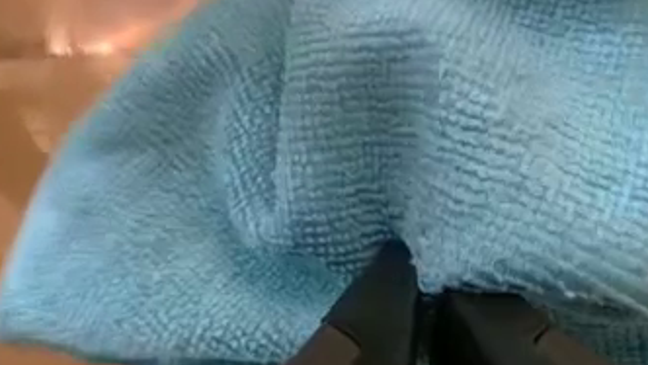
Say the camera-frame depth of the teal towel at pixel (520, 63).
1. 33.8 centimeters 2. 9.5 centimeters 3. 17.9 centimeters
2
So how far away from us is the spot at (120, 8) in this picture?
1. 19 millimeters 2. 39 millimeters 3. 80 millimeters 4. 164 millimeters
4
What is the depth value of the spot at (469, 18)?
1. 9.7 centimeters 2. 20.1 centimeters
1
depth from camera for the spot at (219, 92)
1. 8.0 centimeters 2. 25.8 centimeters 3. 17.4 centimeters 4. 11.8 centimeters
4
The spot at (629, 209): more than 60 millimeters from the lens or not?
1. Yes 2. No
1
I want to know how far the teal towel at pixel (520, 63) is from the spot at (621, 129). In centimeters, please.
1.8 centimeters
